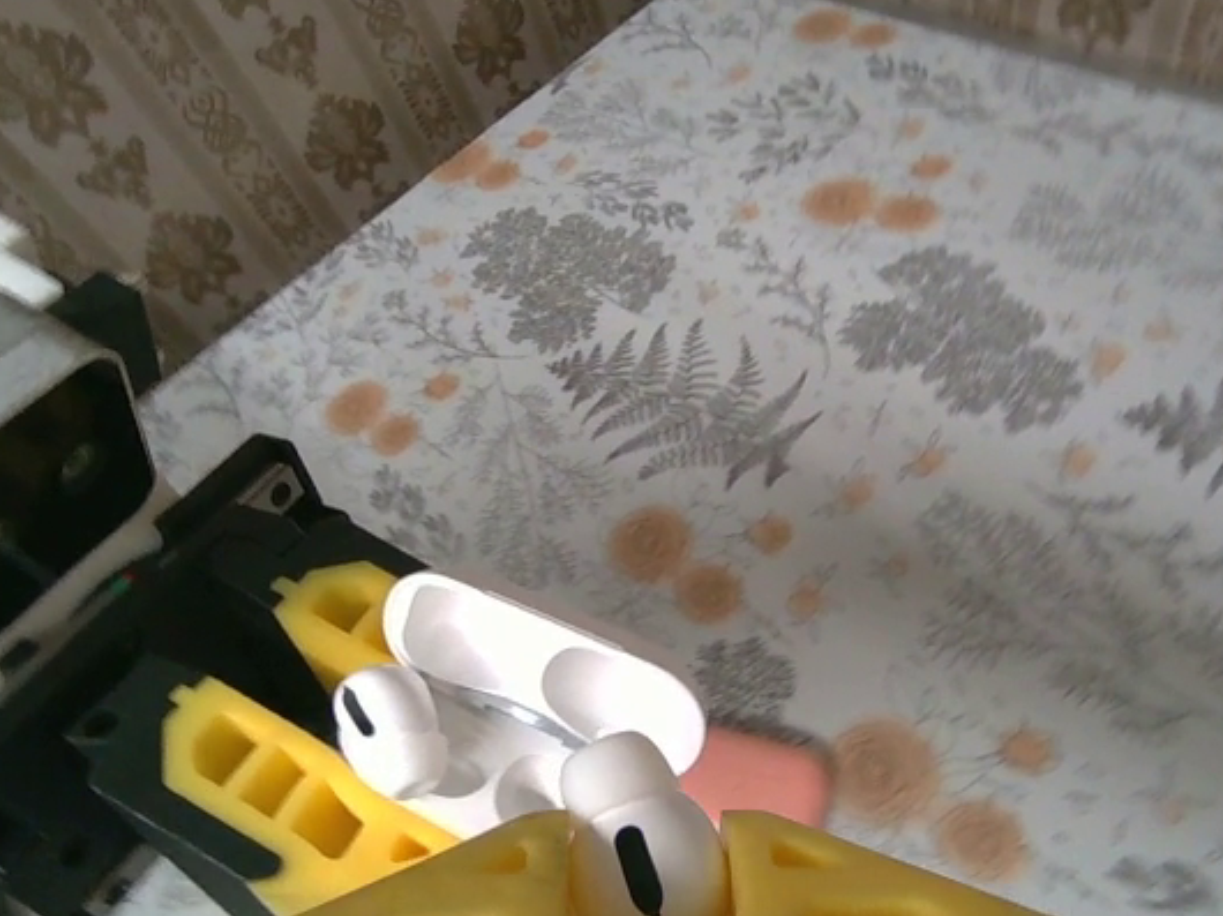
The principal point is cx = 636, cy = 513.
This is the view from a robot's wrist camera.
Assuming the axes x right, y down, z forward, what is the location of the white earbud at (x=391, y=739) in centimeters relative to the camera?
(-3.9, 3.6, 14.4)

